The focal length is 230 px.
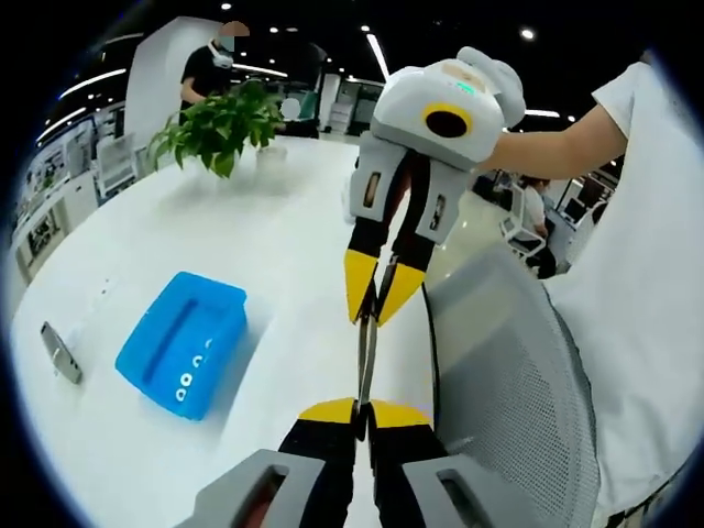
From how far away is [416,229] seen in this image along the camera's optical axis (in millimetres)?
143

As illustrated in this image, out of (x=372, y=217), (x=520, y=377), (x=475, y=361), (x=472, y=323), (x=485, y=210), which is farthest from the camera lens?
(x=485, y=210)

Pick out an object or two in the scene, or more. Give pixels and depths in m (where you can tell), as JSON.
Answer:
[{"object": "gray chair", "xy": [516, 406], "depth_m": 0.204}, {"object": "tweezers", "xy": [365, 354]}]

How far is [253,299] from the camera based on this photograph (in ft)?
1.030

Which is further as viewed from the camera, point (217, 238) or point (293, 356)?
point (217, 238)

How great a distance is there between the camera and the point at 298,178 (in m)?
0.705

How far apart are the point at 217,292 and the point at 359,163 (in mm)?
239

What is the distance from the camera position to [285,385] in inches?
9.39

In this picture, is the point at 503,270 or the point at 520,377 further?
the point at 503,270

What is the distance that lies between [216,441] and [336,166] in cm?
100.1

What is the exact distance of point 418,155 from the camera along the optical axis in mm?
140

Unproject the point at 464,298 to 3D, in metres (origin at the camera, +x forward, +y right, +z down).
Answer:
(0.363, 0.166, 0.019)

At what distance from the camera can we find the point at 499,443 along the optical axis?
0.184 m

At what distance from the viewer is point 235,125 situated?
0.397 m

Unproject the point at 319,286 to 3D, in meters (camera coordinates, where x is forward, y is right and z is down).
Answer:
(0.366, -0.073, -0.001)

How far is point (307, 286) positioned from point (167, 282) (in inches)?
9.94

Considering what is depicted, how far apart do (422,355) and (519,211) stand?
2099 millimetres

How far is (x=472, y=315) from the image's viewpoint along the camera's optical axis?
0.341 metres
